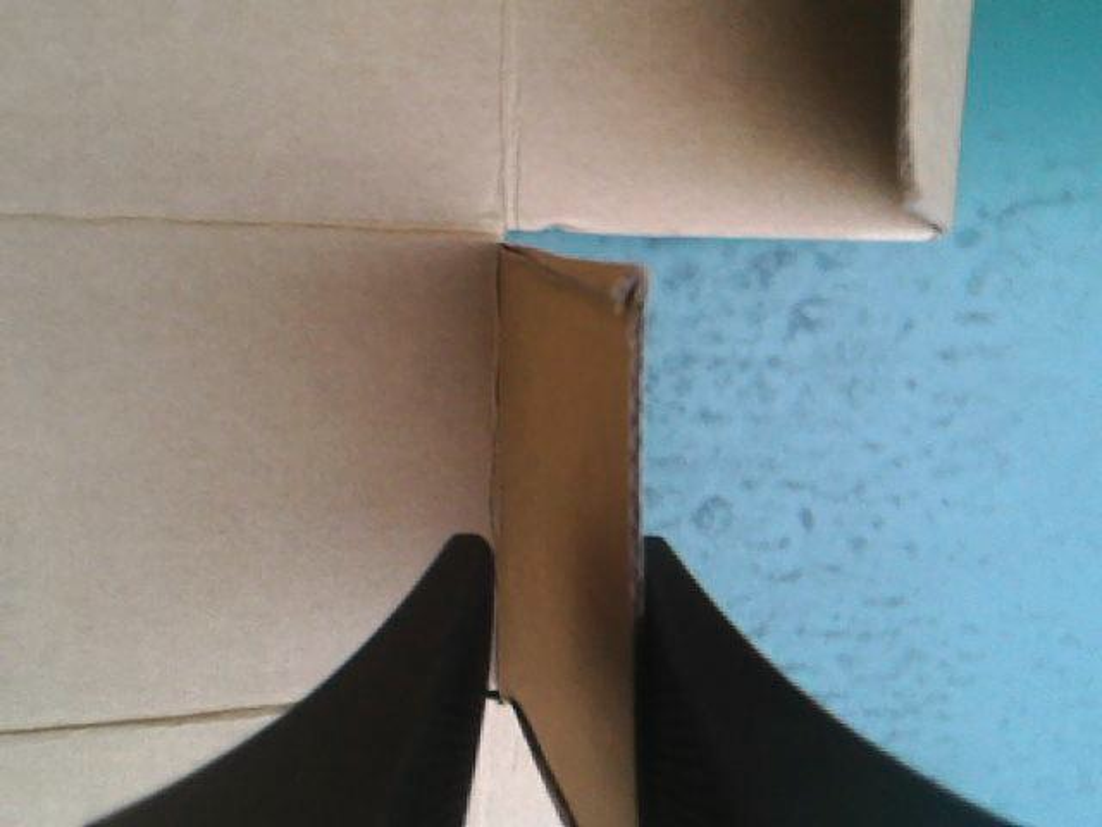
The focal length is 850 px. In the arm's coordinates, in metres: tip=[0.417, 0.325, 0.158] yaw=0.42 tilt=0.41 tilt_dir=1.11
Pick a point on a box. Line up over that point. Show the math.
Box: at (266, 300)
Going straight down, the gripper lands at: (472, 504)
Gap right in the image ≈ -0.039 m
Gap up in the image ≈ 0.040 m
Image right, in the arm's axes = (cos(yaw), sin(yaw)) = (cos(0.42), sin(0.42)) = (0.913, 0.408)
Image up, in the arm's axes = (-sin(yaw), cos(yaw)) = (-0.408, 0.913)
Move = gap right · image right + gap up · image up = -0.039 · (0.913, 0.408) + 0.040 · (-0.408, 0.913) = (-0.052, 0.021) m
Target = tip + move = (0.417, 0.325) + (-0.052, 0.021) = (0.365, 0.346) m
Distance to move = √((-0.052)² + 0.021²) = 0.056 m
Lined up already (within 0.02 m)? 0.056 ≥ 0.02, so no
